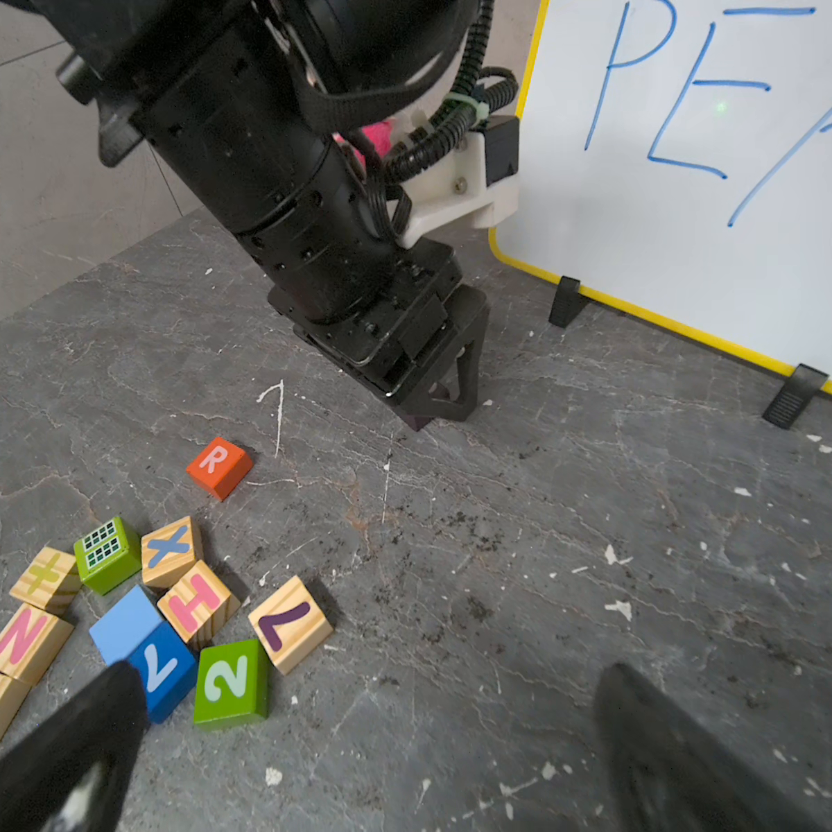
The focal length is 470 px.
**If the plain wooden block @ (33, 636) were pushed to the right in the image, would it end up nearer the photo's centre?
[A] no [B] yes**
B

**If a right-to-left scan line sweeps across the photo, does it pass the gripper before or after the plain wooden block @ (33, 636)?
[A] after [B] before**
B

